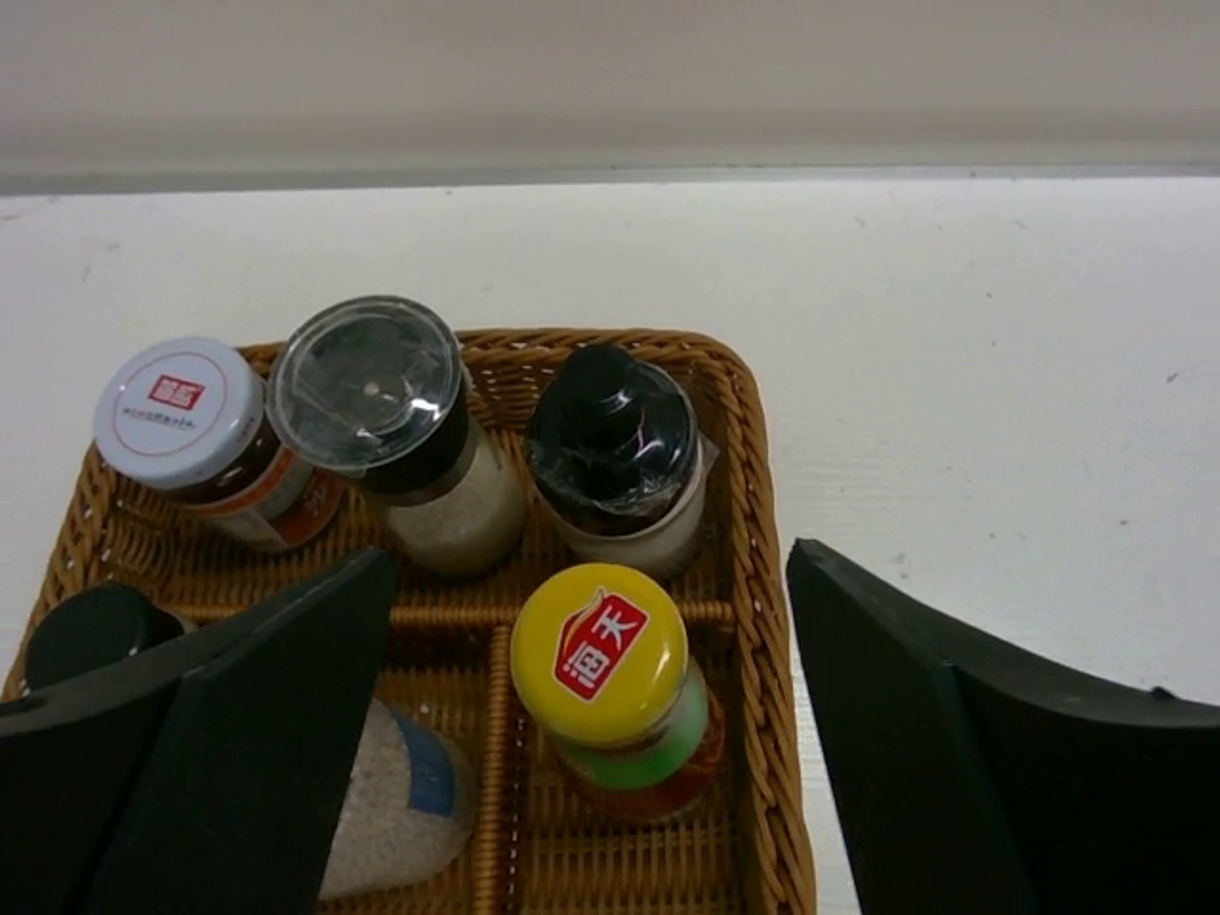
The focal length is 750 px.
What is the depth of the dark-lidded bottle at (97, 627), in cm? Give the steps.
Real span ≈ 4.1 cm
Edges: (25, 656), (153, 605)
Apparent span = √((153 - 25)² + (656 - 605)²) = 138 px
Depth = focal length × real span / apparent span = 750 × 4.1 / 138 = 22.3 cm
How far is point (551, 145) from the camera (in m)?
0.477
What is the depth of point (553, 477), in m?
0.242
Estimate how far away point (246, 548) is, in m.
0.360
